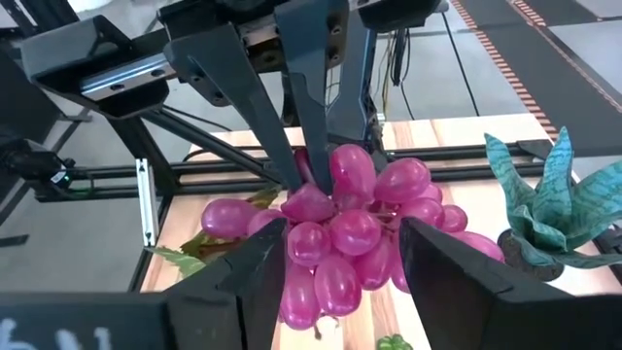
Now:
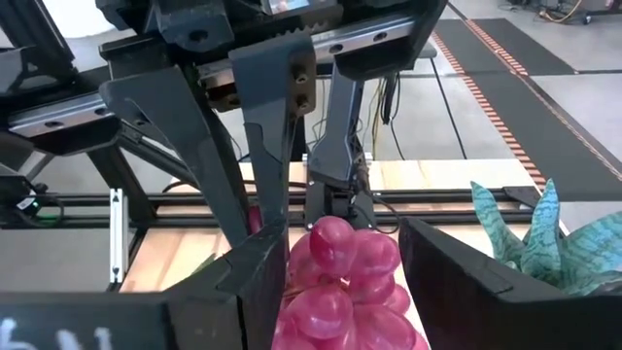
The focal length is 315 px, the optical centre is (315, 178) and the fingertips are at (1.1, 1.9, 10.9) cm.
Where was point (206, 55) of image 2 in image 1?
[248, 14]
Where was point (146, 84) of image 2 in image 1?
[204, 41]
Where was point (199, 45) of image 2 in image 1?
[244, 3]
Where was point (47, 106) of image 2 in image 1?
[111, 70]
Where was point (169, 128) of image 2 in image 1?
[224, 81]
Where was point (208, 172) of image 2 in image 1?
[261, 120]
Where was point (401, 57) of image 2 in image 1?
[424, 6]
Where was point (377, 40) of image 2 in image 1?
out of view
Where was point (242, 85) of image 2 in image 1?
[286, 37]
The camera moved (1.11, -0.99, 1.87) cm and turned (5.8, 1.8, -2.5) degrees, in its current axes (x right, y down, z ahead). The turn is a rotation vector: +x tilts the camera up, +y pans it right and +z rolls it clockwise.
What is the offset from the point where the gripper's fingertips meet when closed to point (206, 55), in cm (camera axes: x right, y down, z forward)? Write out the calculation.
Match in image 1: (248, 14)
Lens distortion: small
With the camera's turn undone = (248, 14) rotated by (-5.8, -1.8, 2.5) degrees = (247, 49)
Shift in x = 247 - 206 = 41 px
Pixels from centre = 247 - 315 = -68 px
Depth = (focal length × move right - pixels from centre × move ahead) / shift = (315 × 1.11 - (-68) × 1.87) / 41 = (349.65 - (-127.16)) / 41 = 476.81 / 41 = 11.6 cm
Right of the camera = (x - centre x) × depth / focal length = (206 - 315) × 11.6 / 315 = -4.0 cm
Down from the camera = (y - centre y) × depth / focal length = (55 - 178) × 11.6 / 315 = -4.5 cm
From the fingertips = (right, down, depth) - fingertips = (-4.0, -4.5, 11.6) - (1.1, 1.9, 10.9) = (-5.1, -6.4, 0.7) cm
Between the fingers? no
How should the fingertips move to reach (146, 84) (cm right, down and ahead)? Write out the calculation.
Match in image 1: (204, 41)
Lens distortion: small
With the camera's turn undone = (204, 41) rotated by (-5.8, -1.8, 2.5) degrees = (203, 71)
Shift in x = 203 - 146 = 57 px
Pixels from centre = 203 - 315 = -112 px
Depth = (focal length × move right - pixels from centre × move ahead) / shift = (315 × 1.11 - (-112) × 1.87) / 57 = (349.65 - (-209.44)) / 57 = 559.09 / 57 = 9.8 cm
Right of the camera = (x - centre x) × depth / focal length = (146 - 315) × 9.8 / 315 = -5.3 cm
Down from the camera = (y - centre y) × depth / focal length = (84 - 178) × 9.8 / 315 = -2.9 cm
From the fingertips = (right, down, depth) - fingertips = (-5.3, -2.9, 9.8) - (1.1, 1.9, 10.9) = (-6.4, -4.8, -1.1) cm
Between the fingers? no
